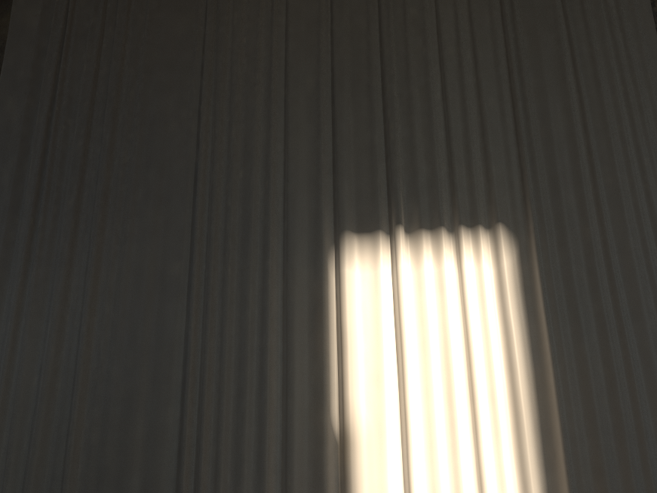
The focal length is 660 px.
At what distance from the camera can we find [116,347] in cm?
669

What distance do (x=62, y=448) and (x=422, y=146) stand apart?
16.0 feet

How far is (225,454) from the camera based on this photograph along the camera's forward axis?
612 centimetres

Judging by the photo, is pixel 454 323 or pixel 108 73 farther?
pixel 108 73

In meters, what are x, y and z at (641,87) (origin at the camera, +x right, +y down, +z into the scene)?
(3.36, -1.67, 7.51)

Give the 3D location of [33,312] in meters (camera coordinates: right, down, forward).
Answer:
(-3.13, 0.69, 6.93)

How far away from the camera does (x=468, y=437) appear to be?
6098 millimetres

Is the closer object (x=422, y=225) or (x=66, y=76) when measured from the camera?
(x=422, y=225)

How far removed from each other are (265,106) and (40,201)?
2792 millimetres

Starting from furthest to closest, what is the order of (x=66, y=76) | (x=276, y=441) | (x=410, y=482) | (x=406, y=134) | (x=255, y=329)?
(x=66, y=76)
(x=406, y=134)
(x=255, y=329)
(x=276, y=441)
(x=410, y=482)

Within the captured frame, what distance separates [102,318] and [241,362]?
1.59m

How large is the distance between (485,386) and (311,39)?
4556 millimetres

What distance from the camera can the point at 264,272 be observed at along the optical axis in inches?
272

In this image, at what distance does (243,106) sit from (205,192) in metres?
1.17

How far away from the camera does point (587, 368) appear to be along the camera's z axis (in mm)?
6201

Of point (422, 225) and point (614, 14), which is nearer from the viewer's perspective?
point (422, 225)

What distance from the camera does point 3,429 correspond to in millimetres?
6410

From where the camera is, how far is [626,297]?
654 centimetres

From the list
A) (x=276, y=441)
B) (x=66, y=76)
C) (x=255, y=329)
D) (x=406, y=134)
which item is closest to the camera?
(x=276, y=441)

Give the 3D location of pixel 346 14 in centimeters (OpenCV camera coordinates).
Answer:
(21, -271, 831)

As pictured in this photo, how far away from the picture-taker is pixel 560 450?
586cm

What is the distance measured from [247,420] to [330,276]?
1704 millimetres

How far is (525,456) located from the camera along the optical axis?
5.89 meters
